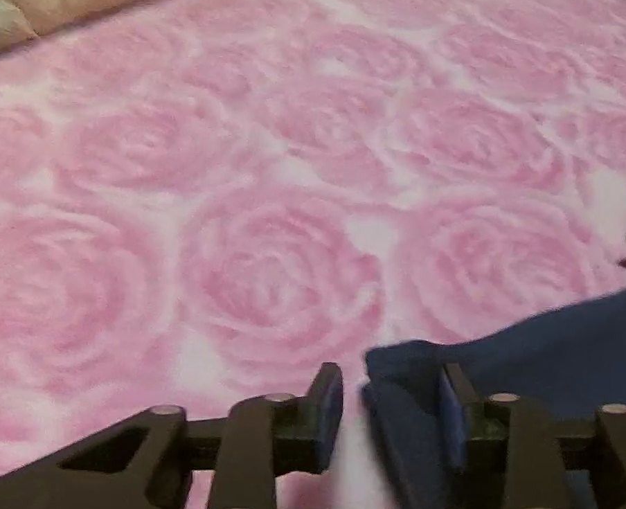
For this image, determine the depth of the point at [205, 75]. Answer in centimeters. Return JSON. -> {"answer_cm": 37.2}
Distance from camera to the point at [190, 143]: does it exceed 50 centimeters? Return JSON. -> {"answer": false}
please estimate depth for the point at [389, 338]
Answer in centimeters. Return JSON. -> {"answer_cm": 22.0}
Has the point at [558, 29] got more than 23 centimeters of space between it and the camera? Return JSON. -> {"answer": true}
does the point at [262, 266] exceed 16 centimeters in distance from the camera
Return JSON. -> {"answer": true}
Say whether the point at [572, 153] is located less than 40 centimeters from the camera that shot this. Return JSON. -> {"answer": true}
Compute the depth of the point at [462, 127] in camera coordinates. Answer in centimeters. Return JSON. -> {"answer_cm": 32.4}
